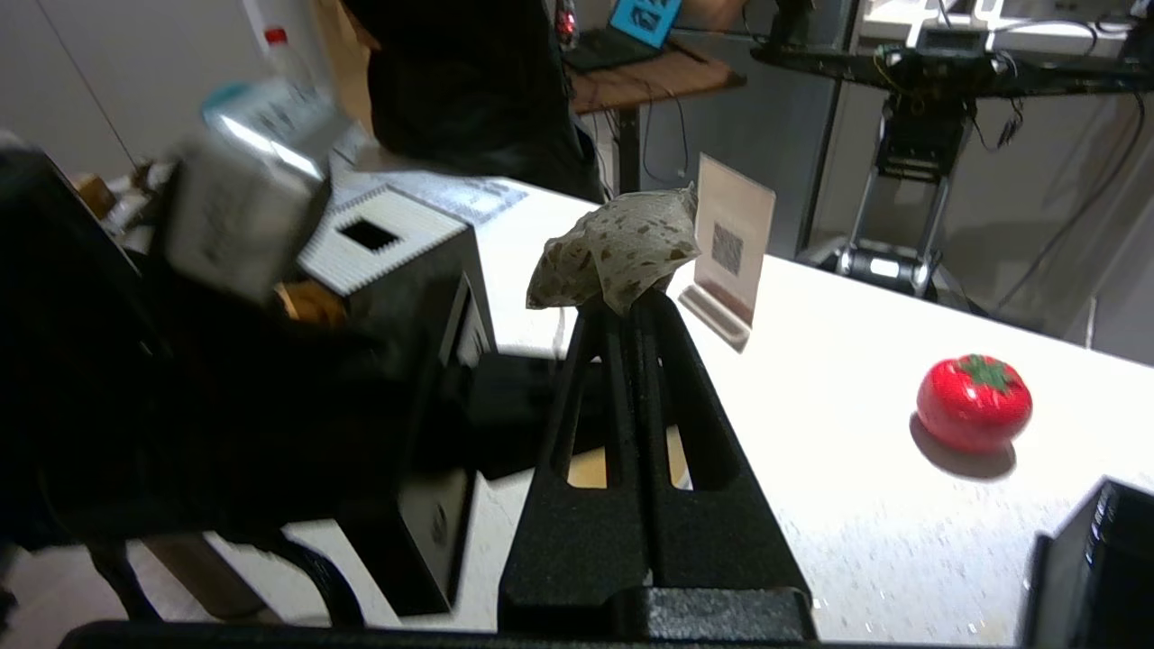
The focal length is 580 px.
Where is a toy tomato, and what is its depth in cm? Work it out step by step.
Pixel: (975, 402)
Opposite edges: (952, 447), (996, 359)
Span in pixels = sqrt((996 - 952)^2 + (447 - 359)^2) = 98 px
True span ≈ 7.7 cm
Distance from the camera = focal length * true span / span in pixels = 580 * 7.7 / 98 = 45.6 cm
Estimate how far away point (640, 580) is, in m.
0.07
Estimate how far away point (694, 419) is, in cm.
9.5
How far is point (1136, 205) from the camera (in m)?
1.08
